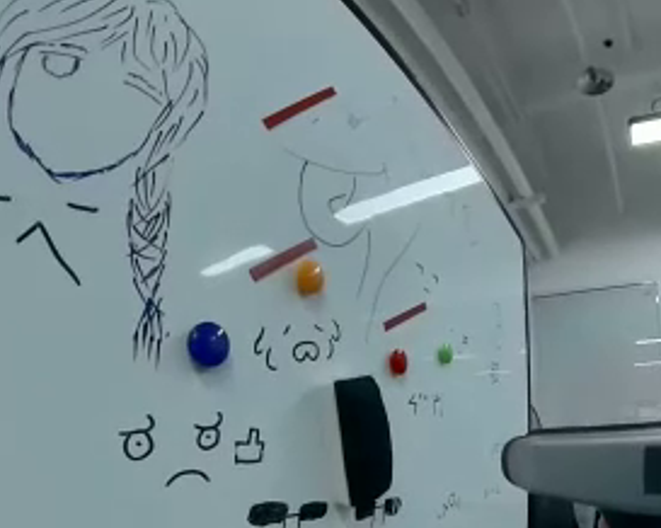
farther from lens, the point at [645, 444] or the point at [388, 291]:
The point at [388, 291].
which farther the eraser at pixel [361, 439] or the point at [364, 187]:
The point at [364, 187].
the point at [412, 313] z distance from camera:
445 millimetres.
depth difference (the point at [524, 132] farther than the point at [604, 504]):
2473 millimetres.
camera depth of the point at [296, 458]:
265 millimetres.
